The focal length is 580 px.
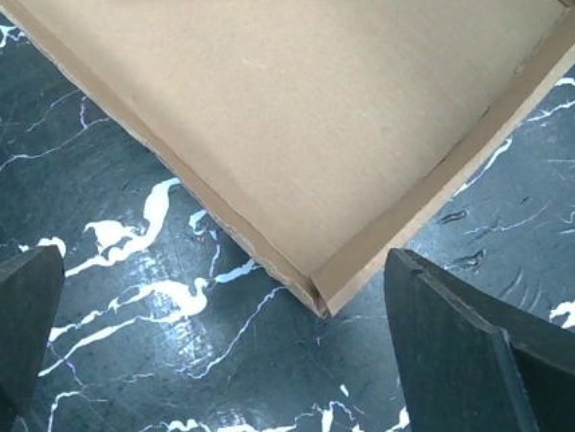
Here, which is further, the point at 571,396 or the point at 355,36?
the point at 355,36

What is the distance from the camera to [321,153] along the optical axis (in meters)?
0.28

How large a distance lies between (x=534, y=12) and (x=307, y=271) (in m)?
0.16

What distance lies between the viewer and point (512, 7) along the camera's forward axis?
27.9 cm

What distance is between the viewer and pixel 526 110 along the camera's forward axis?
217 mm

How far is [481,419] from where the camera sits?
0.09 metres

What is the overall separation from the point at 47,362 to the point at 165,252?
0.08m

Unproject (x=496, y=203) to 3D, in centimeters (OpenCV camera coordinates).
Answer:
(9.7, -0.6, 27.8)

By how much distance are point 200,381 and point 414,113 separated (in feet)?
0.54

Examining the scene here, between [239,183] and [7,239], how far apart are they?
0.12 metres

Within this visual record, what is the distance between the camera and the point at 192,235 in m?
0.28

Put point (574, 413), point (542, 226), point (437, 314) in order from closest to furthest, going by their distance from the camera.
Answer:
point (574, 413) → point (437, 314) → point (542, 226)

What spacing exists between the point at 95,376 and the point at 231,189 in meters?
0.11

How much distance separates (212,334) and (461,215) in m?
0.13

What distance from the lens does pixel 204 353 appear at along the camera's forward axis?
27.8cm

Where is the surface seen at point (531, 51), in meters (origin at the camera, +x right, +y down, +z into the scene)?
(0.115, -0.078, 0.279)

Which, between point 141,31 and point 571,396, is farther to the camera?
point 141,31

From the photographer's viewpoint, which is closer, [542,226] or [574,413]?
[574,413]

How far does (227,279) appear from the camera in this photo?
0.28 meters

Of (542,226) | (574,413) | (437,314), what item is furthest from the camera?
(542,226)

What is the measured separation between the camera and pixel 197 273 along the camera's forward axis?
27.9cm

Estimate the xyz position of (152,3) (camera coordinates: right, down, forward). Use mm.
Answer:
(-68, -106, 281)

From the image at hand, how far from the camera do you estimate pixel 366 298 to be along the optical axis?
0.28 m
